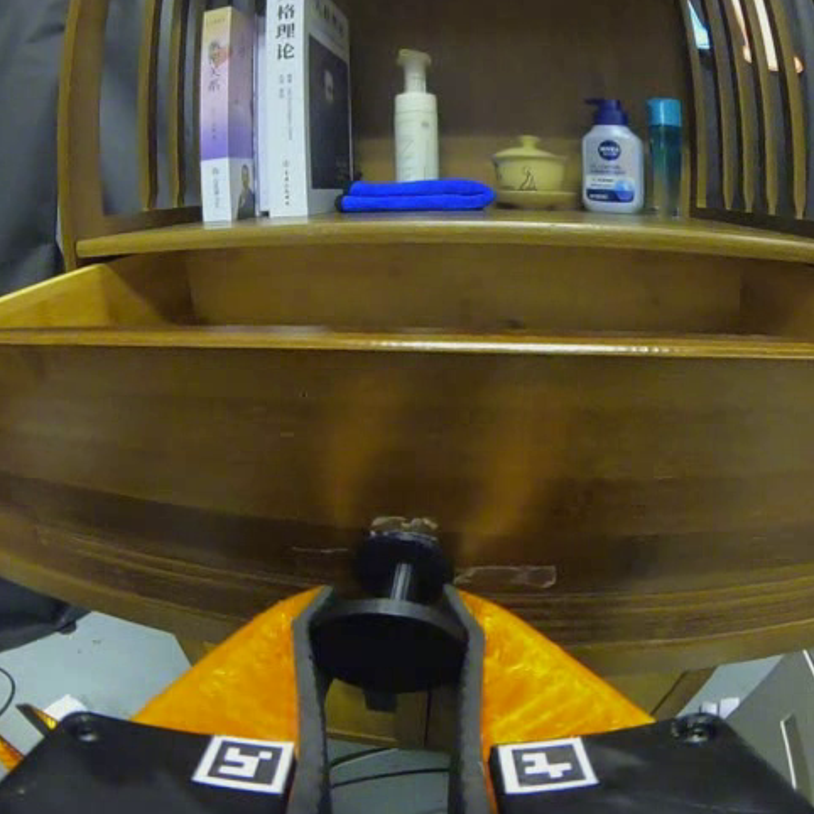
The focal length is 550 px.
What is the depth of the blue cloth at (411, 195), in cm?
48.8
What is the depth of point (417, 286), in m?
0.431
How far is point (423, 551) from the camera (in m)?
0.138
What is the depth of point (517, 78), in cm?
54.7
